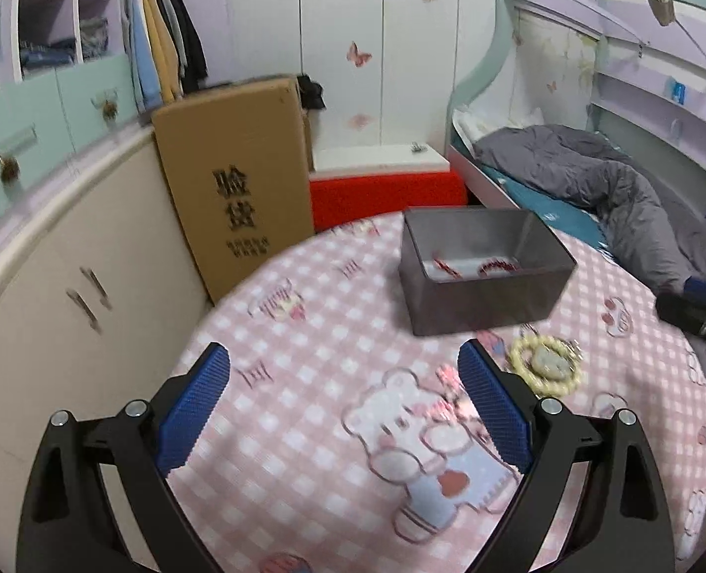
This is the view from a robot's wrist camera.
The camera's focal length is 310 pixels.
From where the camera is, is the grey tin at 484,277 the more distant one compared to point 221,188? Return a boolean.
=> False
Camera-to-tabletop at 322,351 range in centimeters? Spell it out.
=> Twenty-four centimetres
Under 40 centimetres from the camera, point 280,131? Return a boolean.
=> False
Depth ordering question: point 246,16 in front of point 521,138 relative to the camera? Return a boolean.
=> True
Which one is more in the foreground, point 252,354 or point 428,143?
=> Point 252,354
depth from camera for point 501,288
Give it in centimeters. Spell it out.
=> Twenty-one centimetres
